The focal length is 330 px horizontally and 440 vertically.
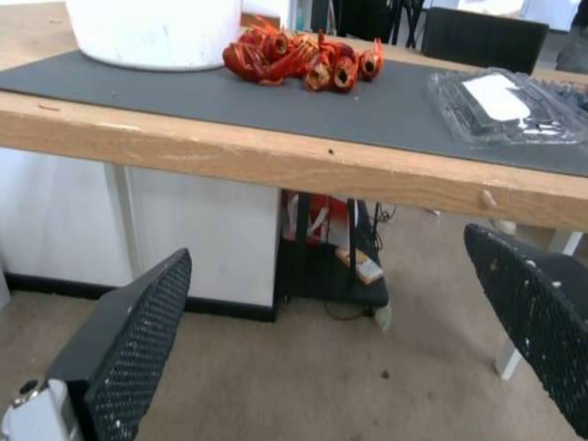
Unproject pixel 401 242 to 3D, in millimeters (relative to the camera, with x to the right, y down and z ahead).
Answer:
(536, 85, 1630)

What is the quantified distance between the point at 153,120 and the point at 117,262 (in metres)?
1.049

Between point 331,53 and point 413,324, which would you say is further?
point 413,324

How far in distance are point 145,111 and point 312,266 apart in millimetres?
1070

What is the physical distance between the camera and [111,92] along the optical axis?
0.922 ft

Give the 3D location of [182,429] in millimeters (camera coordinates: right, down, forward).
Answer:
(-301, 423, 877)

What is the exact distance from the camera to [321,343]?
113.0 centimetres

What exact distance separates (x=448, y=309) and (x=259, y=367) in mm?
793

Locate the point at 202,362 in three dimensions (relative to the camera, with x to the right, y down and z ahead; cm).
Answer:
(-28.8, 33.7, 103.3)

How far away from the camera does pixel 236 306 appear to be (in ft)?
3.790

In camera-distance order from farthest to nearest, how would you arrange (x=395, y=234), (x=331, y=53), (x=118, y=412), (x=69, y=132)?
(x=395, y=234) > (x=331, y=53) > (x=69, y=132) > (x=118, y=412)

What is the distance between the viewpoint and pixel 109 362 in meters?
0.074

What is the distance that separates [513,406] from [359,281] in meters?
0.573

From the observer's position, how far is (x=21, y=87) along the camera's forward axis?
0.261m

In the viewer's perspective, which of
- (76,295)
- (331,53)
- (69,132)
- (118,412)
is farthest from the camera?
(76,295)

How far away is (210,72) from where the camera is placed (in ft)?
1.215

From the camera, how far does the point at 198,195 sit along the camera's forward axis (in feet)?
3.302

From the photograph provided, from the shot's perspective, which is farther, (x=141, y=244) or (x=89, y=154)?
(x=141, y=244)

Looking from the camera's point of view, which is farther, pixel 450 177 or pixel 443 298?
pixel 443 298

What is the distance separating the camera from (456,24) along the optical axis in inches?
26.95

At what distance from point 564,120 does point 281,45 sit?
0.281m

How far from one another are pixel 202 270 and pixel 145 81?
33.32 inches

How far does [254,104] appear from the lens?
301 mm
